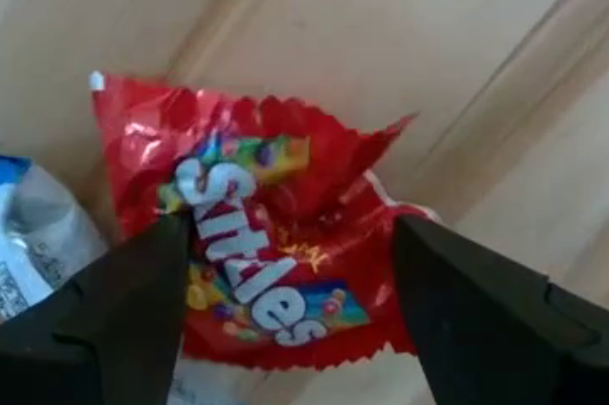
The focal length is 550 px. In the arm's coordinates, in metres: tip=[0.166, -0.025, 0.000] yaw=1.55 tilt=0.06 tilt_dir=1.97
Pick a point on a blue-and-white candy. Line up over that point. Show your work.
Blue-and-white candy: at (2, 243)
Spot straight below the gripper: (293, 236)
Offset right in the image ≈ -0.055 m
Offset up in the image ≈ 0.002 m
Image right, in the arm's axes = (cos(yaw), sin(yaw)) = (cos(1.55), sin(1.55)) = (0.021, 1.000)
Image up, in the arm's axes = (-sin(yaw), cos(yaw)) = (-1.000, 0.021)
Move = offset right × image right + offset up × image up = -0.055 × (0.021, 1.000) + 0.002 × (-1.000, 0.021) = (-0.003, -0.055) m
Target = tip + move = (0.166, -0.025) + (-0.003, -0.055) = (0.163, -0.080) m
Distance to move = √((-0.003)² + (-0.055)²) = 0.055 m
Lined up already (within 0.02 m)? 0.055 ≥ 0.02, so no
